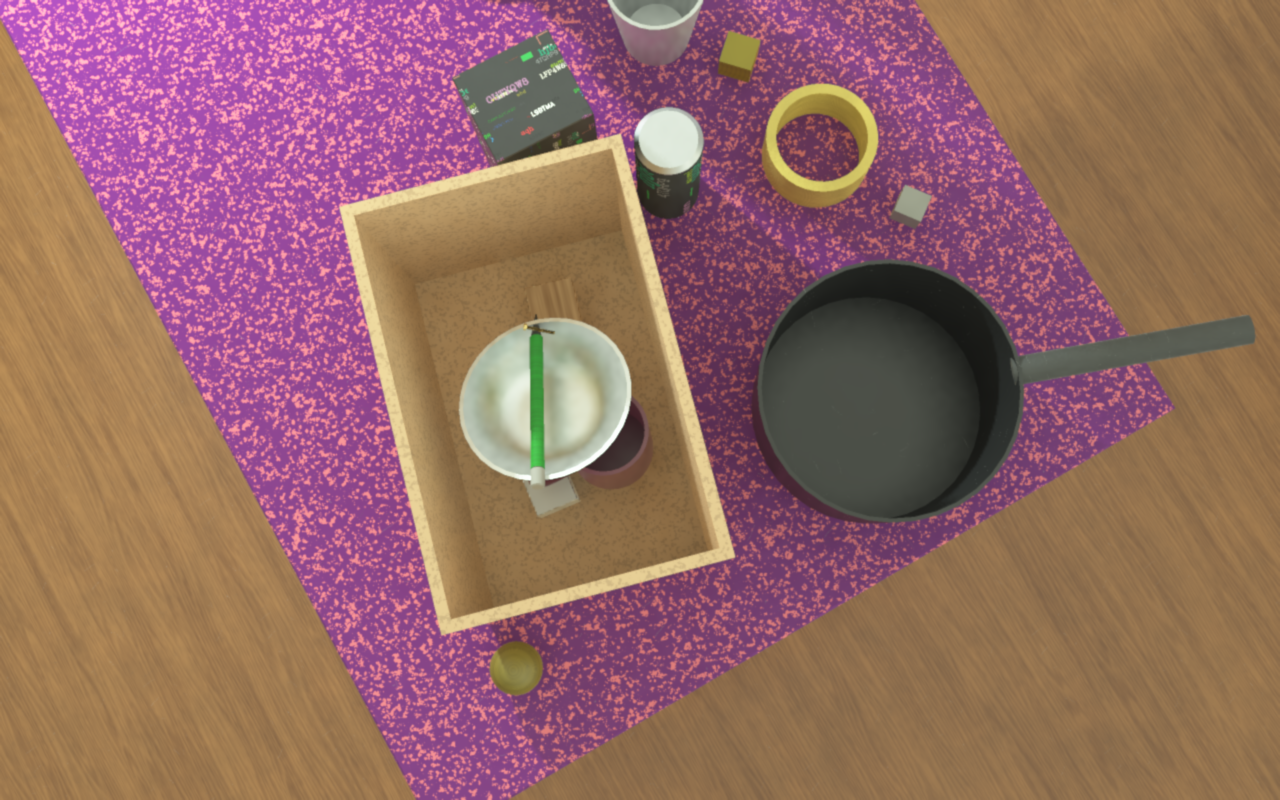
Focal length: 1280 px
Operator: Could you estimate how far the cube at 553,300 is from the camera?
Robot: Roughly 105.0 cm.
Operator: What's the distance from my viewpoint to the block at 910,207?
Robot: Looks like 107.4 cm.
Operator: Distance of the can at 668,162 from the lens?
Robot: That's 96.9 cm.
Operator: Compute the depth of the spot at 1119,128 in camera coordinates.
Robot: About 187.8 cm.
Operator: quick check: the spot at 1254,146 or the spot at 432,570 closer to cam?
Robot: The closer one is the spot at 432,570.
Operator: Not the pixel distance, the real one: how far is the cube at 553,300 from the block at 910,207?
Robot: The distance is about 30.9 cm.
